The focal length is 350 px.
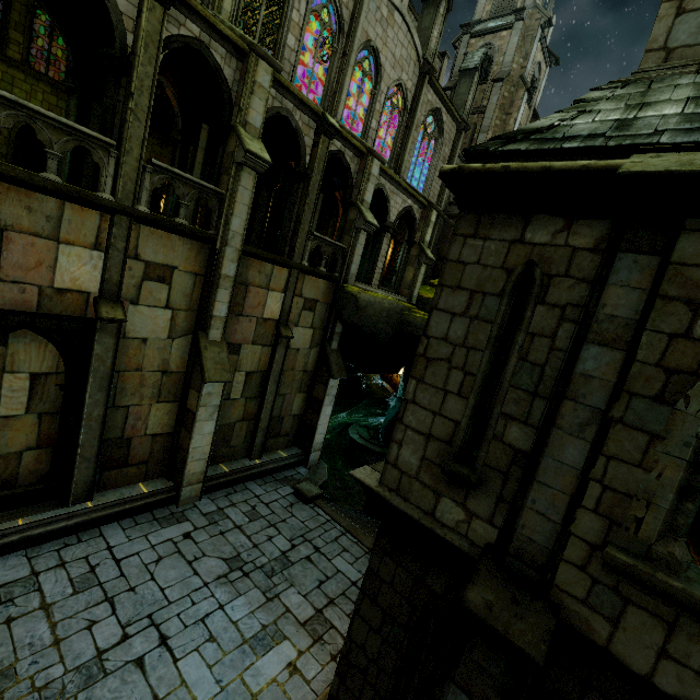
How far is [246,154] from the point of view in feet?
32.9

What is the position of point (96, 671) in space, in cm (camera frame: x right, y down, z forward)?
(-482, 611, 666)

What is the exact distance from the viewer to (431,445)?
4.47 m

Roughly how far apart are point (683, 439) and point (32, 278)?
452 inches

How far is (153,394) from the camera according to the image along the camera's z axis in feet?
35.6

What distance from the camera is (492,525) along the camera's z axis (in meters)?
3.97

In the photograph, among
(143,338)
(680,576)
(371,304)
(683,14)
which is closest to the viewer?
(680,576)

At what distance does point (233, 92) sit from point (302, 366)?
9.98 m

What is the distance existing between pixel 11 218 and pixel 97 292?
2.16m

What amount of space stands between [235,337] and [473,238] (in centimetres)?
1000

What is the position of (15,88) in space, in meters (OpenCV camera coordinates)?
(-18.69, -14.65, 19.58)

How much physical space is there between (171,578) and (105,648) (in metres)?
1.92

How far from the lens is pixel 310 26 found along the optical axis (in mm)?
26094

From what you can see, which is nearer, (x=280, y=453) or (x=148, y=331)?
(x=148, y=331)

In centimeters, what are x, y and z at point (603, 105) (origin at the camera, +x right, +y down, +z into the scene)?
(300, -289, 414)

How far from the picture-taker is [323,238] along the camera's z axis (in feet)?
46.5

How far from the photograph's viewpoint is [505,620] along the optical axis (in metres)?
3.43

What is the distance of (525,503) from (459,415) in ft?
3.70

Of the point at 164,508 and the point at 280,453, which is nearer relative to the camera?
the point at 164,508

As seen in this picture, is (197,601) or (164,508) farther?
(164,508)

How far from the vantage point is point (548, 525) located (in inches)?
140

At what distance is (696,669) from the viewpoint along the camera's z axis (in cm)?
286

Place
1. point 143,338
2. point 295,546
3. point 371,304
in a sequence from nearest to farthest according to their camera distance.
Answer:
point 143,338, point 295,546, point 371,304
